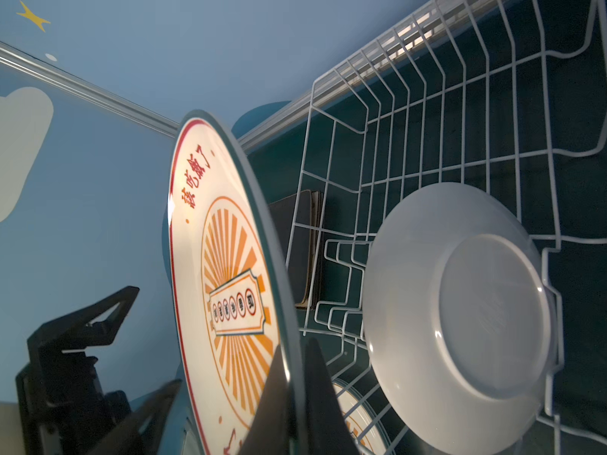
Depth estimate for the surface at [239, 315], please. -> 151mm from the camera.
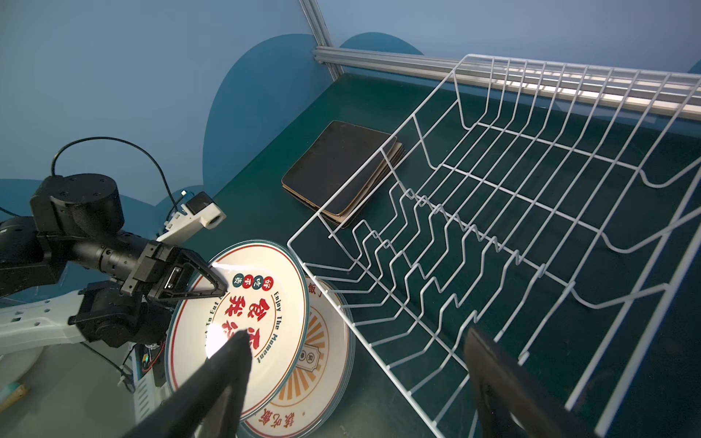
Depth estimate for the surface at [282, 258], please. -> 315mm from the camera.
